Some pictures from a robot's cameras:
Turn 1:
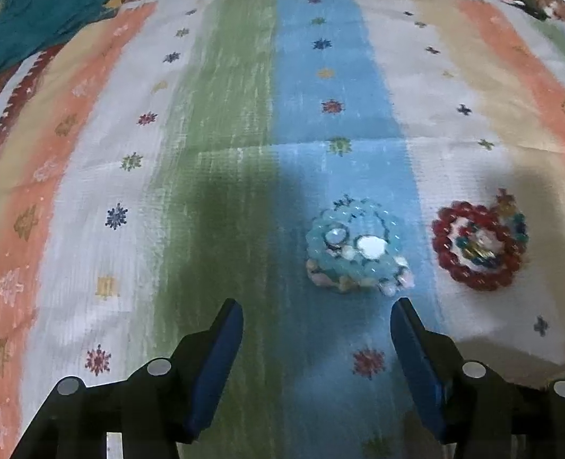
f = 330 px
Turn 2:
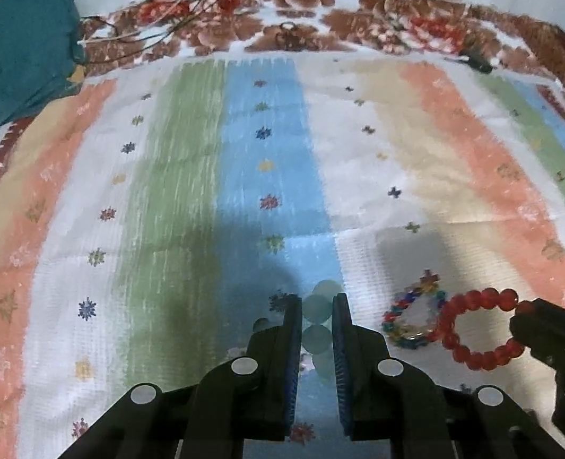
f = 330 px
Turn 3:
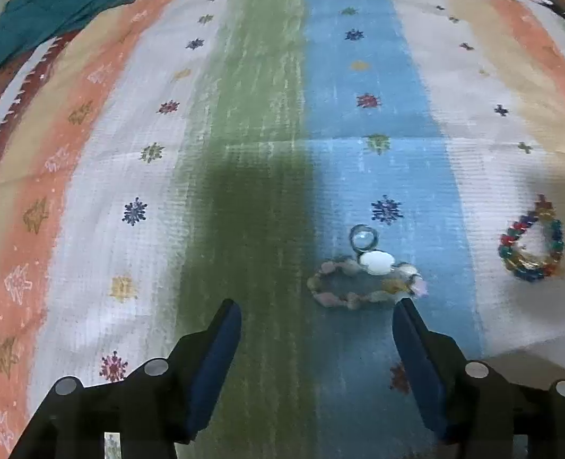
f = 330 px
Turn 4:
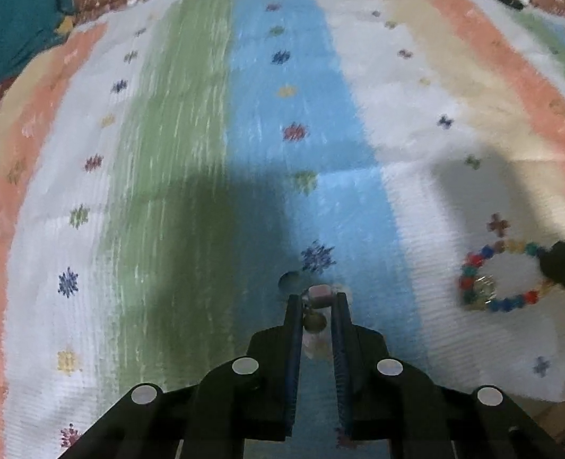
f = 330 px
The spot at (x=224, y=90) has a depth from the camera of 0.296 m.
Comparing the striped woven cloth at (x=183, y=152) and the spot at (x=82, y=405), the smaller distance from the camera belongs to the spot at (x=82, y=405).
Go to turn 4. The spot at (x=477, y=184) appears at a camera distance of 0.227 m.
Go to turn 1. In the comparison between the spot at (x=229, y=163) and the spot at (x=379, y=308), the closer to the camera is the spot at (x=379, y=308).
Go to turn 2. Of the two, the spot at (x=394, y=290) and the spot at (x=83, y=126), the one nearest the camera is the spot at (x=394, y=290).
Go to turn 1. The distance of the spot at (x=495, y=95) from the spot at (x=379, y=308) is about 0.288 m.
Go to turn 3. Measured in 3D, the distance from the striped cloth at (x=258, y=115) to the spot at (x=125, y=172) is 0.126 m.
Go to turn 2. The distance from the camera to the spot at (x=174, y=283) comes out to 0.290 m.
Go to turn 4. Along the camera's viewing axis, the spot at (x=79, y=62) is 0.355 m out.
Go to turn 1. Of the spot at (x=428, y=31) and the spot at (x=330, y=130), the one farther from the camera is the spot at (x=428, y=31).
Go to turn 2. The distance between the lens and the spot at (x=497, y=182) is 0.362 m.
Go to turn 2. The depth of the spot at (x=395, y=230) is 0.319 m.
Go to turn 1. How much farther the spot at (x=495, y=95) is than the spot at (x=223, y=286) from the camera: 0.075 m.
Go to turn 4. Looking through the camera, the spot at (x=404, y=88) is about 0.285 m away.
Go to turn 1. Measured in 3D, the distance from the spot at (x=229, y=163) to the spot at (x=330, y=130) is 0.093 m.
